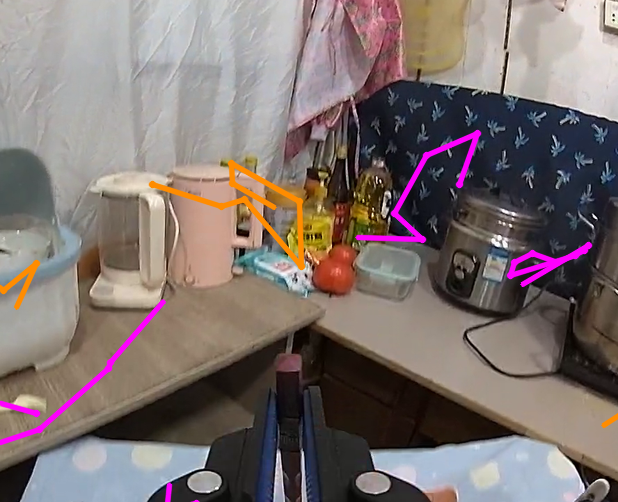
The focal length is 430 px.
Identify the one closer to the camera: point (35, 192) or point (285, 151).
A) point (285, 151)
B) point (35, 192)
B
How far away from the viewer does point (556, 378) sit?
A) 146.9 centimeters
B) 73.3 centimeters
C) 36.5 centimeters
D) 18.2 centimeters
B
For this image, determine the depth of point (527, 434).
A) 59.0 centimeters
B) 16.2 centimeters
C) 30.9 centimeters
A
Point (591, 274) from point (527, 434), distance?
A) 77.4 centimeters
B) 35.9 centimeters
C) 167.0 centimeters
B
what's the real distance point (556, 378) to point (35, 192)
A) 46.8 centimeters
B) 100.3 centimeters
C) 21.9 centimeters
B
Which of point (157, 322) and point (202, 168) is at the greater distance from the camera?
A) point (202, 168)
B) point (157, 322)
A
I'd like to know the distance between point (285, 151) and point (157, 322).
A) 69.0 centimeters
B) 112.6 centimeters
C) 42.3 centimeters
A
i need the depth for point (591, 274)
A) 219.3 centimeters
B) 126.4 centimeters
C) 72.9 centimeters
C
